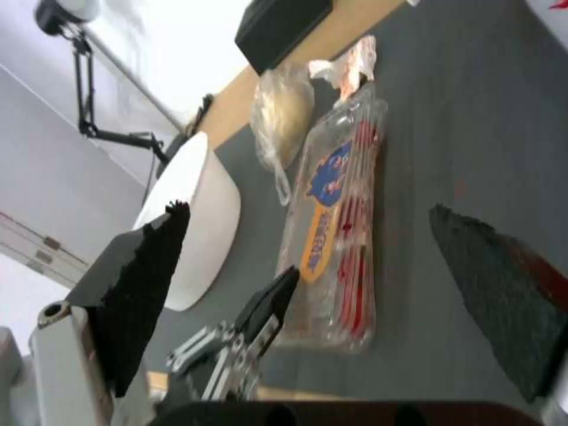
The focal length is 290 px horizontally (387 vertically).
[request] Need depth of pixel column 226, row 291 from the camera. I need it in m. Round it.
[reply] 0.40 m
[request] Is pixel column 269, row 197 further away from the camera than pixel column 116, row 55? True or false?
[reply] False
[request] Determine the distance from pixel column 415, row 34 to pixel column 233, row 315. I need it in m. Round it.
[reply] 0.35 m
[request] Please report the distance between the lens and pixel column 415, row 34. I need it in m. Round it.
[reply] 0.36 m
[request] If I drew a straight line from pixel column 226, row 349 to pixel column 226, row 291, how long would it be in m? Round it.
[reply] 0.19 m
[request] Can you see whether pixel column 226, row 349 or pixel column 536, row 323 is farther from the camera?
[reply] Pixel column 226, row 349
